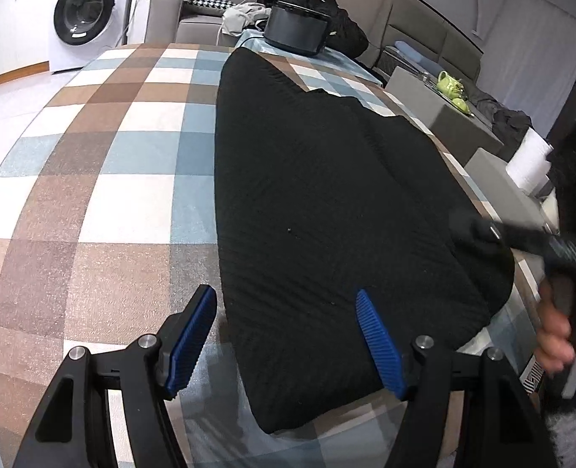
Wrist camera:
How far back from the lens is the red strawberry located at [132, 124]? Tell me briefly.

This image doesn't seem to have a red strawberry in it.

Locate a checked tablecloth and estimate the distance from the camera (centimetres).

[95, 192], 16.7 cm

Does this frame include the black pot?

yes

